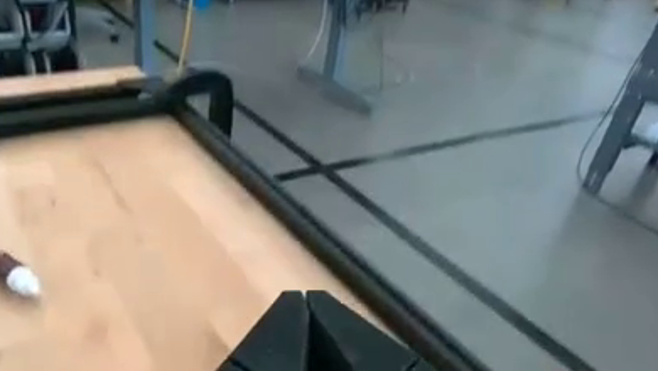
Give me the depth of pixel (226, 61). 11.4 ft
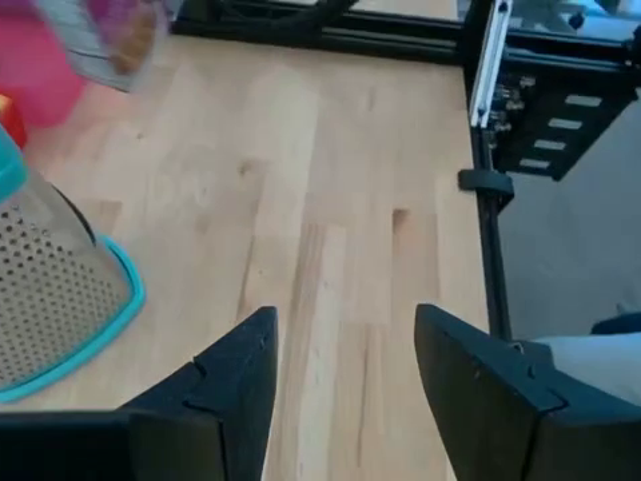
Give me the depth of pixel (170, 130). 1.6 ft
